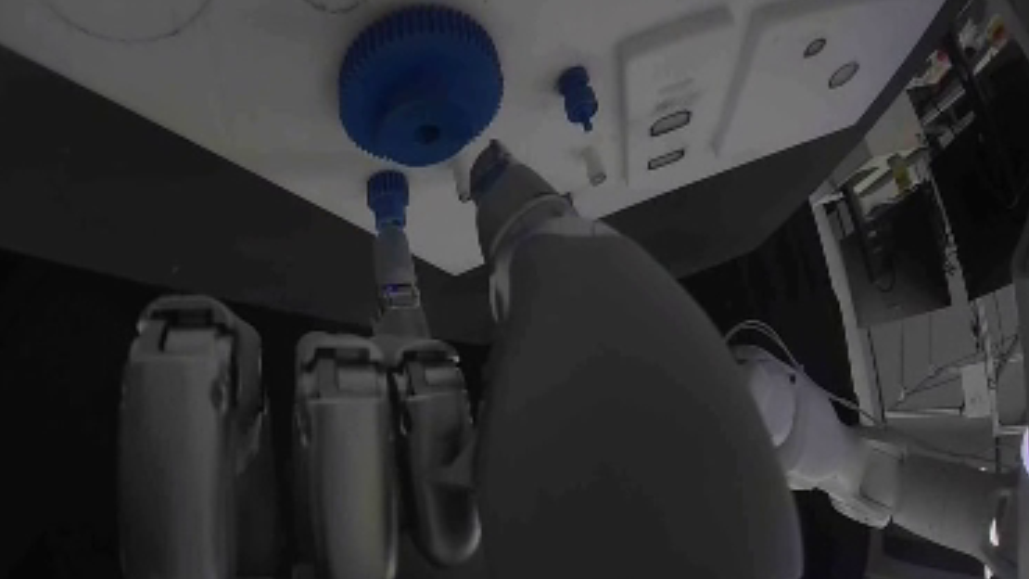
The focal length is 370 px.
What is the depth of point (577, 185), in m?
0.238
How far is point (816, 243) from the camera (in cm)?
117.1
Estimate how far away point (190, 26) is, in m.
0.080
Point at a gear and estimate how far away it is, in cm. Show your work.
Pixel: (421, 82)
Endpoints: (419, 4), (419, 165)
Span in pixels = 165 − 4 = 161 px
Physical span ≈ 4.9 cm
Distance from the camera = focal length × physical span / span in pixels = 370 × 4.9 / 161 = 11.3 cm
